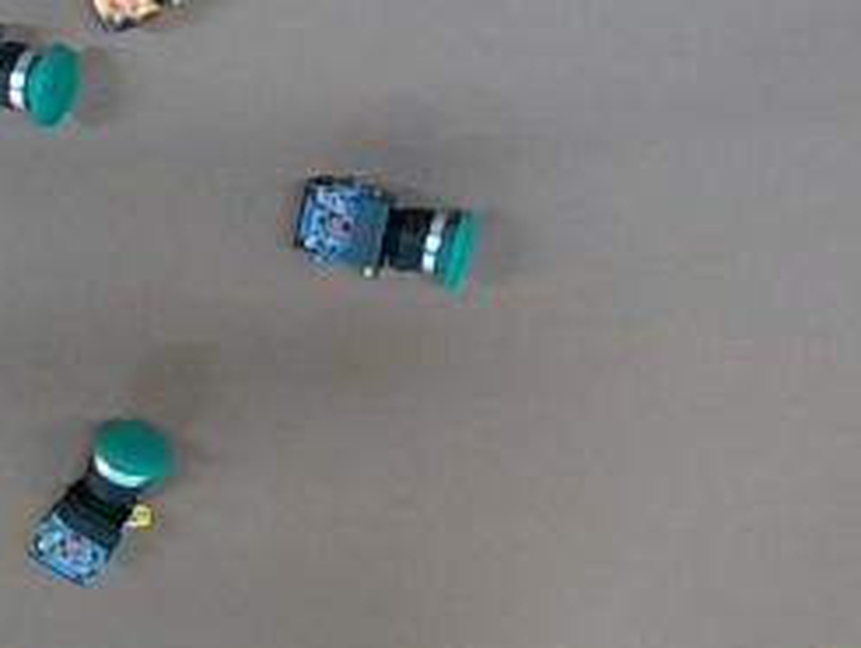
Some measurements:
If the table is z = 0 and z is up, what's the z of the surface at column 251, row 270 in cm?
0.0 cm.
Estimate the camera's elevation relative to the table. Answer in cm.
63.2 cm.
